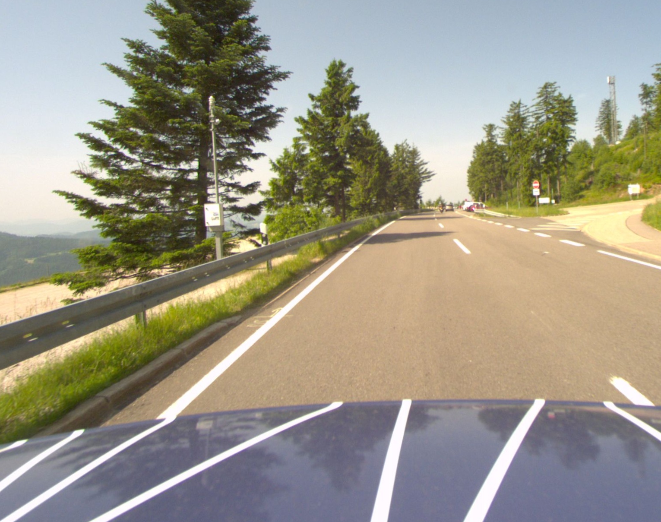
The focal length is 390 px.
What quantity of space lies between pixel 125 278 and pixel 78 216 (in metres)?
2.53

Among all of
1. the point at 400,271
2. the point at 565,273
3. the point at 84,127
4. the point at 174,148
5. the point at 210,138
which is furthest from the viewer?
the point at 174,148

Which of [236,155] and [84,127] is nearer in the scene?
[84,127]

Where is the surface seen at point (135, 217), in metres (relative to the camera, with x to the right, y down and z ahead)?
(-5.91, -1.47, 13.71)

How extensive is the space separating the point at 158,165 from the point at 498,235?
1320 centimetres

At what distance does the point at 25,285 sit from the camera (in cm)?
5321

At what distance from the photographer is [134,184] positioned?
1382 centimetres

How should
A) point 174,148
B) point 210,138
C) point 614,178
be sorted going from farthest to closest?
point 614,178
point 174,148
point 210,138

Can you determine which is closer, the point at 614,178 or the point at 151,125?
the point at 151,125

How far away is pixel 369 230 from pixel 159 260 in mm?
11878

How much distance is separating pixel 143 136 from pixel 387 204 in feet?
162

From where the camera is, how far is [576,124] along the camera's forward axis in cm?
6490

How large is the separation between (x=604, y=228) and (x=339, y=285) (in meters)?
14.1

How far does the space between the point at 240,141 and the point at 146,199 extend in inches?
157

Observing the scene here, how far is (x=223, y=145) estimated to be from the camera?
1459 centimetres

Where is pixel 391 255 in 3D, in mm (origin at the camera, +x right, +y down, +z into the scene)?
(1962, -163, 12135)

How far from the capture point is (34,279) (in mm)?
55399

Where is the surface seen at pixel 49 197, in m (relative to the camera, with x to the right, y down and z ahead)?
(-8.44, -2.10, 13.94)

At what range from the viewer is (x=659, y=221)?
13088mm

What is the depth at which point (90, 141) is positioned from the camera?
13.1 m

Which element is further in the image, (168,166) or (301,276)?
(168,166)

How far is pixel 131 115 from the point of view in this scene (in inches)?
500

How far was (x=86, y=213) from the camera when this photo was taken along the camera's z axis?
13.8 metres
